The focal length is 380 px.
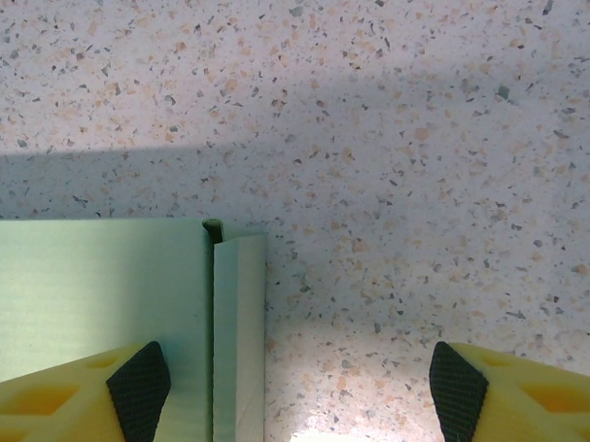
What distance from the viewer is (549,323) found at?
11.4cm

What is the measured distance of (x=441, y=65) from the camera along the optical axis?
0.120m

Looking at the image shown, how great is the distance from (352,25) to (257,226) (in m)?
0.074

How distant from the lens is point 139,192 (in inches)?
5.39

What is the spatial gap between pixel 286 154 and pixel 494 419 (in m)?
0.092

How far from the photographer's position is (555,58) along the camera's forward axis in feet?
0.377

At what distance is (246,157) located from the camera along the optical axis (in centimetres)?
13.0

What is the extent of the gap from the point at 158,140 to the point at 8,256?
0.062 metres

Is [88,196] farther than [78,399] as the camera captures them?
Yes

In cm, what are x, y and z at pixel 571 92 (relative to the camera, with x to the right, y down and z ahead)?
(8.3, -3.9, 11.4)

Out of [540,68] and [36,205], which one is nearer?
[540,68]

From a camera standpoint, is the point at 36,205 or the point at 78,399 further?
the point at 36,205

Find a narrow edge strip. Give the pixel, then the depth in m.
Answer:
[239, 344], 0.111 m

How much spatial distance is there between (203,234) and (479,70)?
0.323ft

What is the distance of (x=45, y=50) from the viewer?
0.473ft

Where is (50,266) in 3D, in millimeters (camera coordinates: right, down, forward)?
(-79, 15, 121)

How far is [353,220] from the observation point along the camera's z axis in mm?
124

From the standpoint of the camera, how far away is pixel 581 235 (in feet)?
0.371
